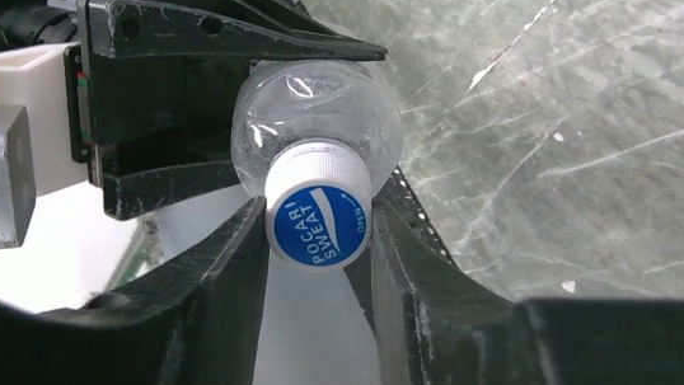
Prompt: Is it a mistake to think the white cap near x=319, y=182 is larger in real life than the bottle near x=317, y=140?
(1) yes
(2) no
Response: 1

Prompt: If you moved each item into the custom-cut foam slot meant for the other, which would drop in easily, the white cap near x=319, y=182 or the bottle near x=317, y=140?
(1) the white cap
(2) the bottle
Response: 1

